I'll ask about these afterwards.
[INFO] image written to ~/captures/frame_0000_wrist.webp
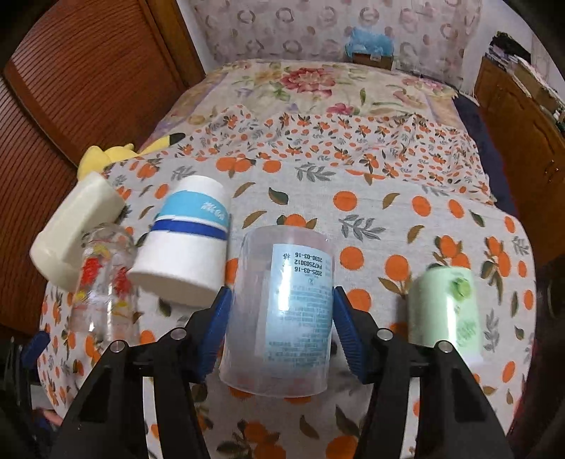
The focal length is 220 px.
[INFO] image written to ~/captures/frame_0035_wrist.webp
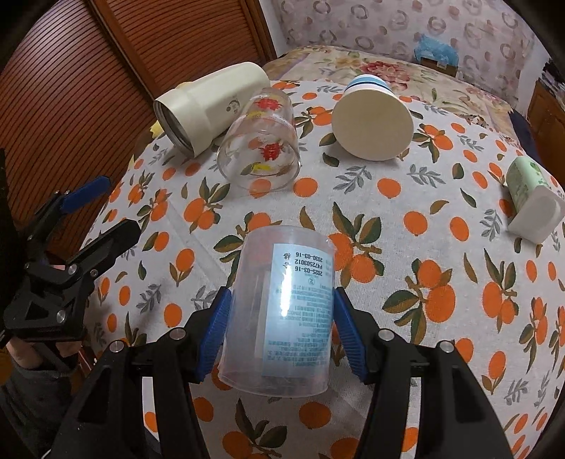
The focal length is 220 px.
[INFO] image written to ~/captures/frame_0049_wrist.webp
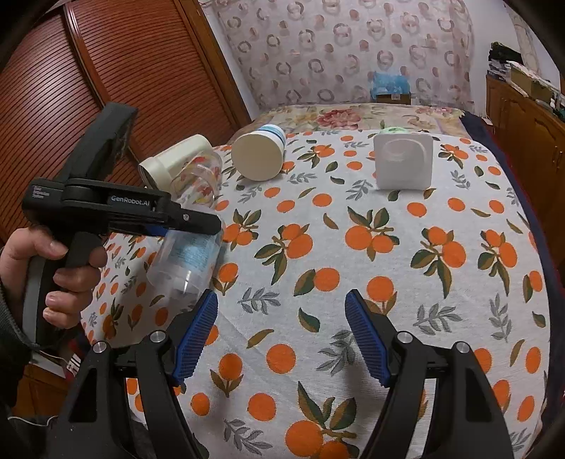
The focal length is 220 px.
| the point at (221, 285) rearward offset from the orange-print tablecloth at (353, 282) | 38 mm |
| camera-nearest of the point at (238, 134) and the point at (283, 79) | the point at (238, 134) |
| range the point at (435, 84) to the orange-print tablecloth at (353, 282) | 2110 mm |
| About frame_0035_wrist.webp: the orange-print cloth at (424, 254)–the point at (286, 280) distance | 109 mm |
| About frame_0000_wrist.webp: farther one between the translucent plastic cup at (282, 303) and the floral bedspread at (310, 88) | the floral bedspread |
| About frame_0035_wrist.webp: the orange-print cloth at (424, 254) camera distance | 133 mm |
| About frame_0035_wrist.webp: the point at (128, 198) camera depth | 252 mm |
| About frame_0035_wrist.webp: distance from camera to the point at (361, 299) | 133 mm |
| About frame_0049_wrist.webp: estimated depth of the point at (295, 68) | 1612 mm |
